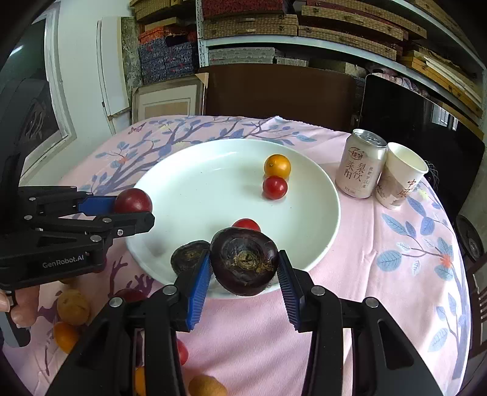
- If a tool sweeps the paper cup leftward in the camera image, does the paper cup get closer to the orange tomato at x=278, y=165?
- yes
- If the camera photo were rotated 180 degrees, which side of the red tomato at x=274, y=186 would the paper cup appear on: left or right?
- left
